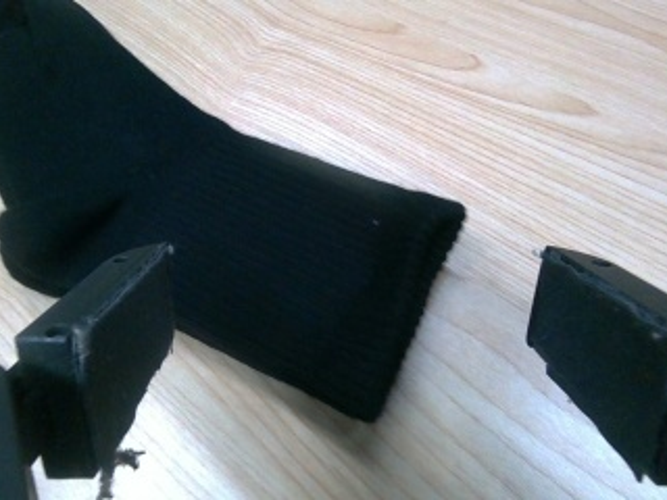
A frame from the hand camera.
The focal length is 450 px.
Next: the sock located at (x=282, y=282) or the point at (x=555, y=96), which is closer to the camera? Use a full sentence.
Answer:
Between the sock located at (x=282, y=282) and the point at (x=555, y=96), the one more in the foreground is the sock located at (x=282, y=282).
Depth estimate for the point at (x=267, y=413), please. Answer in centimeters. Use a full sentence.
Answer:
The depth of the point at (x=267, y=413) is 13.6 cm.
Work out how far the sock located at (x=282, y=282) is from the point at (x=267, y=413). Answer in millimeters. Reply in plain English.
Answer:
Straight-line distance, the sock located at (x=282, y=282) to the point at (x=267, y=413): 41 mm.
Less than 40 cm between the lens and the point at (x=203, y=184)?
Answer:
Yes
